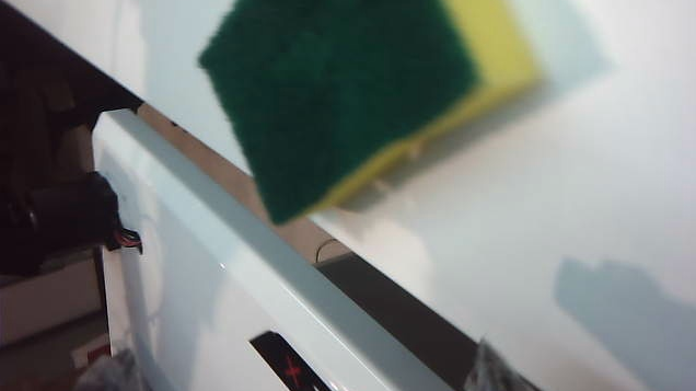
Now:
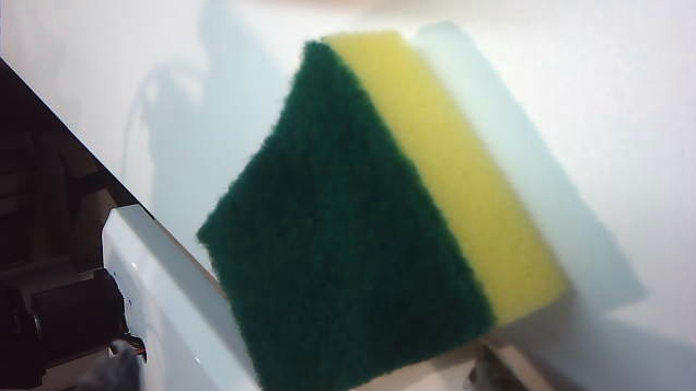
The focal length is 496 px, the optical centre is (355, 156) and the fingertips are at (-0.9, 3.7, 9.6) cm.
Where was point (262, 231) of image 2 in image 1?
[264, 47]
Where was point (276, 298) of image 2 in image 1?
[278, 113]
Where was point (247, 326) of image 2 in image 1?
[247, 142]
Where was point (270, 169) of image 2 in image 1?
out of view
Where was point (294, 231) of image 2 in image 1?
[296, 46]
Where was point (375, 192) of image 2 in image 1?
out of view
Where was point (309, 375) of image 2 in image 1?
[306, 175]
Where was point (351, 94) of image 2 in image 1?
out of view
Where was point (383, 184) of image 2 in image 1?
out of view
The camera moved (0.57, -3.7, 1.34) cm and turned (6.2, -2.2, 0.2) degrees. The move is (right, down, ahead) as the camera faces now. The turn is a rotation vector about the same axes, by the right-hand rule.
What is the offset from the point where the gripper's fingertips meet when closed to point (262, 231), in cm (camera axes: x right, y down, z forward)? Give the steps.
In image 1: (264, 47)
Lens distortion: small
Corrected for the turn = (264, 47) rotated by (-6.2, 2.2, -0.2) degrees = (285, 103)
Shift in y = 103 − 231 = -128 px
Pixels from centre = 103 − 156 = -53 px
Depth = (focal length × move down − pixels from centre × move ahead) / shift = (496 × (-3.7) − (-53) × 1.34) / (-128) = (-1835.2 − (-71.02)) / (-128) = -1764.18 / (-128) = 13.8 cm
Right of the camera = (x − centre x) × depth / focal length = (262 − 355) × 13.8 / 496 = -2.6 cm
Down from the camera = (y − centre y) × depth / focal length = (231 − 156) × 13.8 / 496 = 2.1 cm
From the fingertips = (right, down, depth) − fingertips = (-2.6, 2.1, 13.8) − (-0.9, 3.7, 9.6) = (-1.7, -1.6, 4.2) cm
Is that point where the fingertips would close? no
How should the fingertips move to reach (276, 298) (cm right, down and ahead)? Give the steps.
In image 1: (278, 113)
Lens distortion: small
Corrected for the turn = (278, 113) rotated by (-6.2, 2.2, -0.2) degrees = (298, 167)
Shift in y = 167 − 298 = -131 px
Pixels from centre = 167 − 156 = 11 px
Depth = (focal length × move down − pixels from centre × move ahead) / shift = (496 × (-3.7) − 11 × 1.34) / (-131) = (-1835.2 − 14.74) / (-131) = -1849.94 / (-131) = 14.1 cm
Right of the camera = (x − centre x) × depth / focal length = (276 − 355) × 14.1 / 496 = -2.2 cm
Down from the camera = (y − centre y) × depth / focal length = (298 − 156) × 14.1 / 496 = 4.0 cm
From the fingertips = (right, down, depth) − fingertips = (-2.2, 4.0, 14.1) − (-0.9, 3.7, 9.6) = (-1.3, 0.3, 4.5) cm
Is that point where the fingertips would close? no
